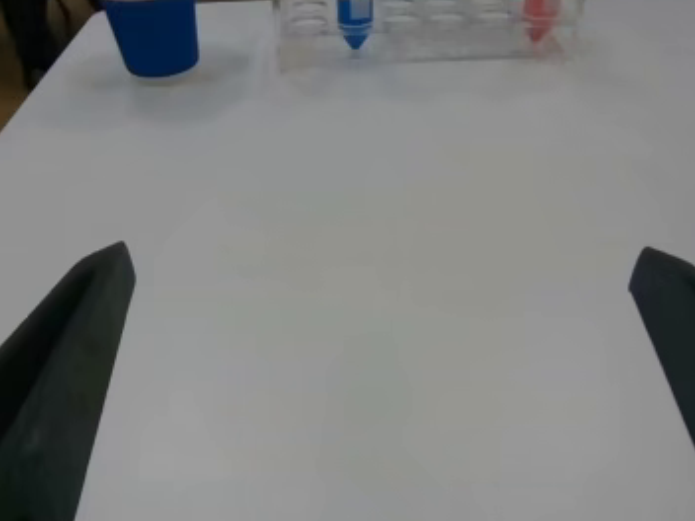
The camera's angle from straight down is 50°.
